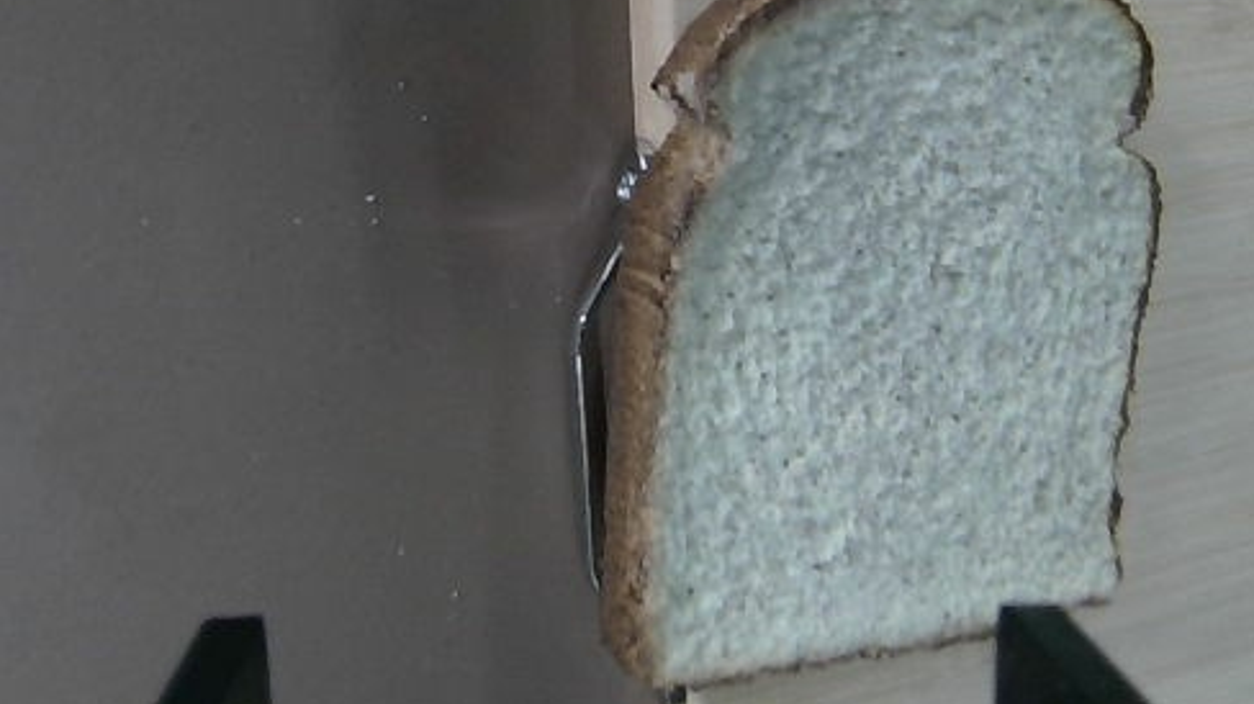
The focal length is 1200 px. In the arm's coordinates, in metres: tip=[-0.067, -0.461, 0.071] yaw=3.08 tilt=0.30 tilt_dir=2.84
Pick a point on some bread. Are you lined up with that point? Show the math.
Bread: pixel (892, 224)
Spot straight below the gripper: (486, 442)
Offset right in the image ~ 0.070 m
Offset up in the image ~ 0.041 m
Image right, in the arm's axes = (cos(yaw), sin(yaw)) = (cos(3.08), sin(3.08)) = (-0.998, 0.062)
Image up, in the arm's axes = (-sin(yaw), cos(yaw)) = (-0.062, -0.998)
Move = offset right * image right + offset up * image up = 0.070 * (-0.998, 0.062) + 0.041 * (-0.062, -0.998) = (-0.072, -0.037) m
Goal = tip + move = (-0.067, -0.461) + (-0.072, -0.037) = (-0.139, -0.498) m
Length of the move = sqrt((-0.072)**2 + (-0.037)**2) = 0.081 m
Lined up (within 0.02 m)? 0.081 >= 0.02, so no
